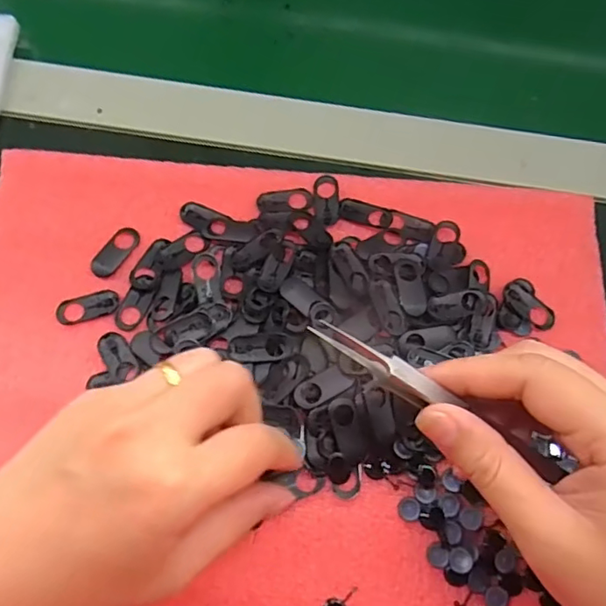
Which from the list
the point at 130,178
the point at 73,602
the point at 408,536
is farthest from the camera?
the point at 130,178

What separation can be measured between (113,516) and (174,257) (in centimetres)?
15.7

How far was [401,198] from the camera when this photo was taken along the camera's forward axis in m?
0.326

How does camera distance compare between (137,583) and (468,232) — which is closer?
(137,583)

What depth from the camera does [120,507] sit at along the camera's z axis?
17.8 cm

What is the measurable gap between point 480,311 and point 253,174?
0.147 meters

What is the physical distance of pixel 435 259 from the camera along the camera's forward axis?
0.310 metres

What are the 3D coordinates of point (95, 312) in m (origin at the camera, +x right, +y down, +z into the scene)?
(-0.108, 0.005, 0.297)

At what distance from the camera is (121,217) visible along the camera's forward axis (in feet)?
1.031

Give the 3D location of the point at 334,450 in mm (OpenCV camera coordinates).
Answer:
(15, 70, 272)

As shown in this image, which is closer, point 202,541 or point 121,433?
point 121,433

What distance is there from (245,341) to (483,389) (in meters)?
0.122

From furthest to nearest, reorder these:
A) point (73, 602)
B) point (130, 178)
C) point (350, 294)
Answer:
point (130, 178), point (350, 294), point (73, 602)

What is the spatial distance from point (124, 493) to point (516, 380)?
0.137 m

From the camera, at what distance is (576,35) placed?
95.9 cm

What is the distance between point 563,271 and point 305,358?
15.6cm

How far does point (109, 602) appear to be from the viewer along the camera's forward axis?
7.43 inches

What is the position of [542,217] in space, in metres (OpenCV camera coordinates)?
(0.138, -0.049, 0.329)

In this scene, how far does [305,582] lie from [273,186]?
20.5 centimetres

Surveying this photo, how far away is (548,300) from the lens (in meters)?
0.311

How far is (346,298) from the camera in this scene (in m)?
0.294

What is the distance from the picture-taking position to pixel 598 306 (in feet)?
1.025

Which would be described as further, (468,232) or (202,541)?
(468,232)
